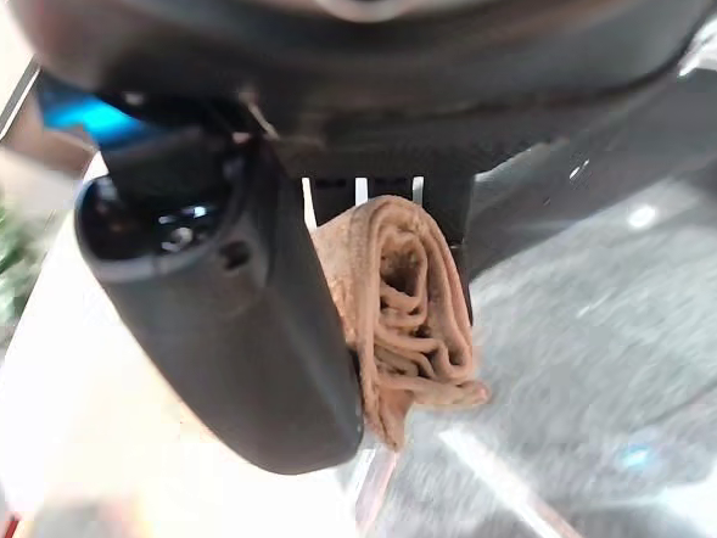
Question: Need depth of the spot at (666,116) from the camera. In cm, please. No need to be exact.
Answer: Somewhere near 15 cm.

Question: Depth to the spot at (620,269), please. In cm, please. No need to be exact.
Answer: The camera is 14 cm from the spot at (620,269).

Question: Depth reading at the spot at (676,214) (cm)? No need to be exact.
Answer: Roughly 14 cm from the viewpoint.

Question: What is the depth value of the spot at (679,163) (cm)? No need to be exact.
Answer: Its depth is about 15 cm.

